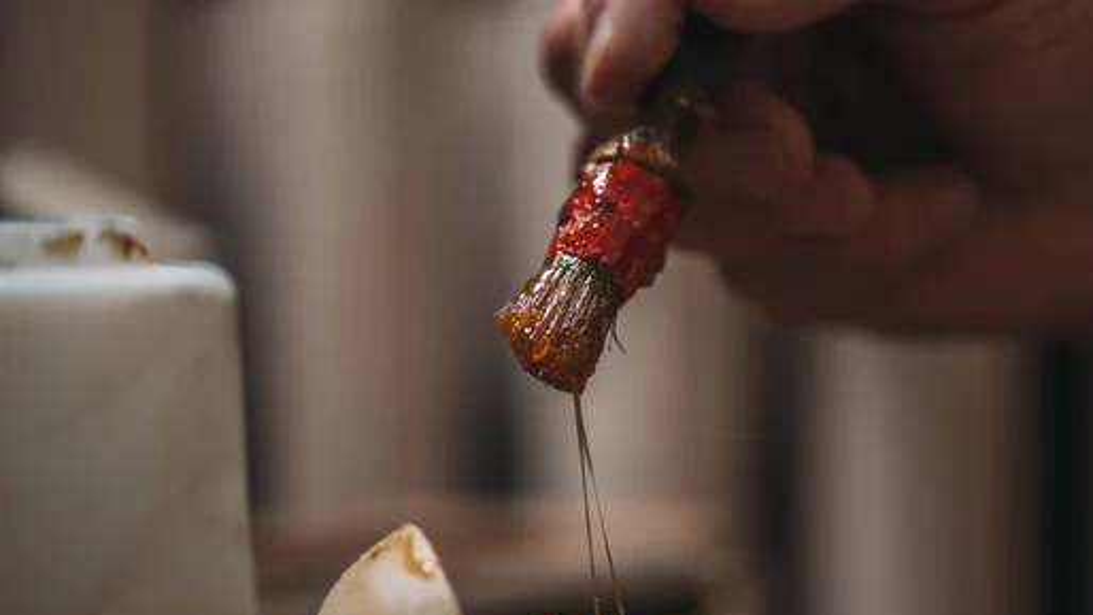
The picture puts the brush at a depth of 44 cm.
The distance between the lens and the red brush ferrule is 44 cm.
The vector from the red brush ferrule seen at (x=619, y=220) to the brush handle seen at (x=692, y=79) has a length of 8 cm.
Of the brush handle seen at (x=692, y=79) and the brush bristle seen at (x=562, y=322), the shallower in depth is the brush bristle.
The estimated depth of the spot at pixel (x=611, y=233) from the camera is 44 cm.
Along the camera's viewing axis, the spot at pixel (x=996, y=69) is 59 cm out.
